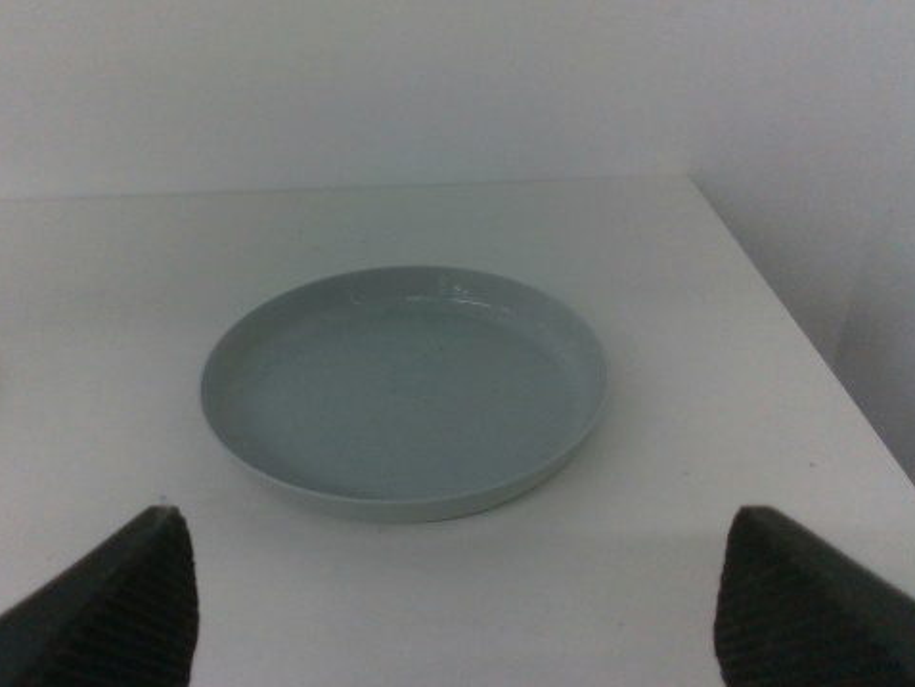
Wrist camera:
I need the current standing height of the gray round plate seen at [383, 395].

In this pose, the height of the gray round plate seen at [383, 395] is 0.7 in.

